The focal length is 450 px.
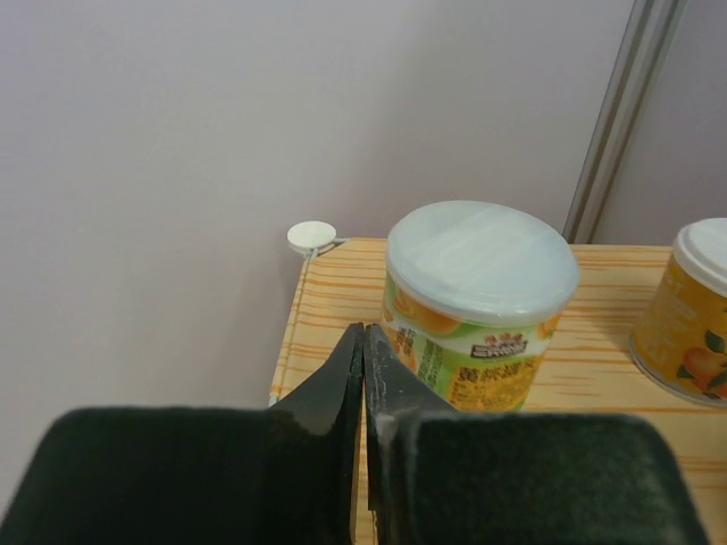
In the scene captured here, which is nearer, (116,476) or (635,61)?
(116,476)

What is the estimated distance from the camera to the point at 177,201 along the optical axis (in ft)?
1.033

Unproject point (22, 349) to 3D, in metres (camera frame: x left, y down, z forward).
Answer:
(0.252, 0.052, 0.321)

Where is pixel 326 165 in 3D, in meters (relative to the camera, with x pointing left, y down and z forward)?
(0.033, -0.089, 0.354)

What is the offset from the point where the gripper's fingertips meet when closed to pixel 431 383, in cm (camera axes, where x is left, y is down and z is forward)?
(-2.7, 2.5, 3.4)

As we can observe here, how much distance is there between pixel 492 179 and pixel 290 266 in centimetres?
22.1

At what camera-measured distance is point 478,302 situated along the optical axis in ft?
0.504

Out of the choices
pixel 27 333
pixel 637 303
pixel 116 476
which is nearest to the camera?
pixel 116 476

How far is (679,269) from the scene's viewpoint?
0.688 ft

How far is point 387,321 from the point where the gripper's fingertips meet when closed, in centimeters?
4.1

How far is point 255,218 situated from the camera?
350 millimetres

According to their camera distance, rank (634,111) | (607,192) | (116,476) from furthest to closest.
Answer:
1. (607,192)
2. (634,111)
3. (116,476)

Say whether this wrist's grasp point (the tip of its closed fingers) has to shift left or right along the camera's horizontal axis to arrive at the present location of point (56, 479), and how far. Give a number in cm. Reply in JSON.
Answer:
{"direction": "left", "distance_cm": 2.1}

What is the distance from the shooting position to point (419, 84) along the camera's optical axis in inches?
13.90

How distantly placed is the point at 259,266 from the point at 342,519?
1.074ft

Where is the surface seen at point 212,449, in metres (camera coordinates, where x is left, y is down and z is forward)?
(0.011, 0.012, 0.032)

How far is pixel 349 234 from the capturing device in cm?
40.1

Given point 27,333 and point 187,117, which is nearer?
point 187,117

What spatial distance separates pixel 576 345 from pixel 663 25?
340 millimetres

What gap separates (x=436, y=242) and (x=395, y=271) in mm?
22

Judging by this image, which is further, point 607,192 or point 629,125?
point 607,192

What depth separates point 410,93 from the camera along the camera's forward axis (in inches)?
13.93

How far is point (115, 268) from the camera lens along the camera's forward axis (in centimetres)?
32.0

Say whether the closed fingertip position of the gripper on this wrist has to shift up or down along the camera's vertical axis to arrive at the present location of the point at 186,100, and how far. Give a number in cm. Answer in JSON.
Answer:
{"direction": "up", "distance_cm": 13.2}

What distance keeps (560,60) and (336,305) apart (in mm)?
321

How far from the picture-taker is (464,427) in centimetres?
3.3

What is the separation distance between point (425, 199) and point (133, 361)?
11.56 inches
